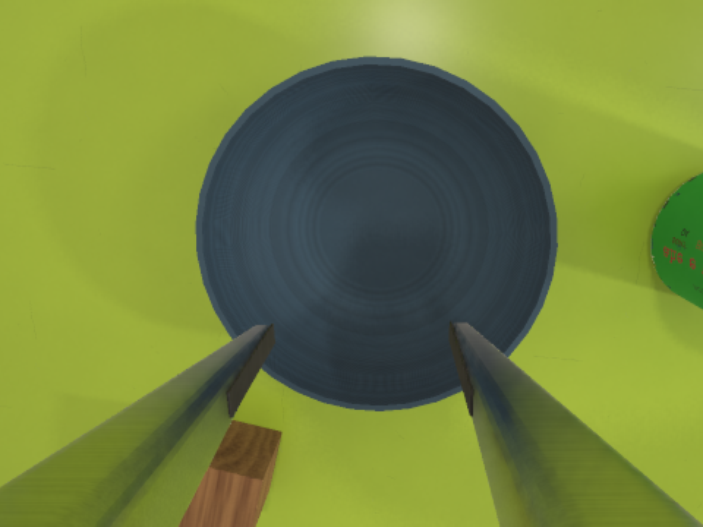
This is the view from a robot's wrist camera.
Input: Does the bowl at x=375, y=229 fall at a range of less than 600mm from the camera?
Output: Yes
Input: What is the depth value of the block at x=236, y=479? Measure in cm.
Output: The block at x=236, y=479 sits about 26.1cm away.
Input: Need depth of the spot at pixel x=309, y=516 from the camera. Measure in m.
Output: Close to 0.317m.
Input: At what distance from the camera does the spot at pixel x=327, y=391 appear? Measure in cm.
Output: 24.0cm from the camera.
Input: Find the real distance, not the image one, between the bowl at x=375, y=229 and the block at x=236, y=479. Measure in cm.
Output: That's roughly 15.2cm.
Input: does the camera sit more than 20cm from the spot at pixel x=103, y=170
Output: Yes
